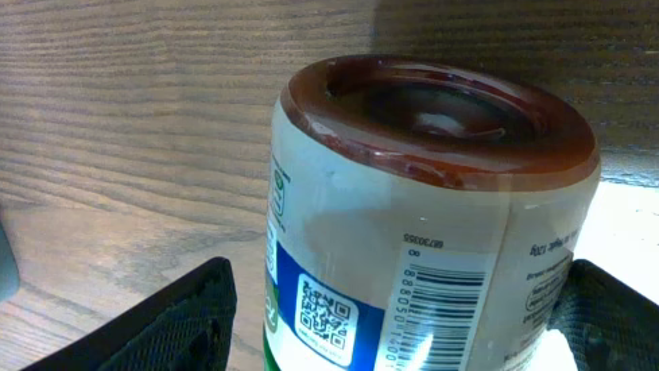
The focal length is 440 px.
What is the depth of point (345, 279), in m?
0.073
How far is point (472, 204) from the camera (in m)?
0.066
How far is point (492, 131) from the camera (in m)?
0.102
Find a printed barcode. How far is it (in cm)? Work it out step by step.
Position in the image: (431, 317)
Edges: (390, 303), (476, 322)
Size in pixels = √((476 − 390)² + (322 − 303)²) = 88 px
Actual size ≈ 1.5 cm
Distance from the camera = focal length × actual size / size in pixels = 440 × 1.5 / 88 = 7.5 cm
